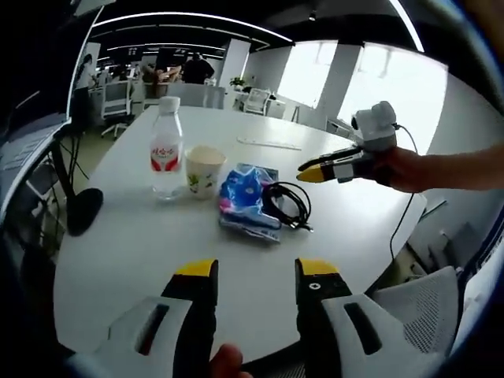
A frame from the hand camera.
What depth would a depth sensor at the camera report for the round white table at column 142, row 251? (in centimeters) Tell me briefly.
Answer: Approximately 17.6 centimeters.
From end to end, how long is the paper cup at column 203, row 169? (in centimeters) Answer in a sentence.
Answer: It measures roughly 9.3 centimeters.
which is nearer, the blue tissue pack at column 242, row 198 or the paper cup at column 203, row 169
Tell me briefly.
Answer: Closer: the paper cup
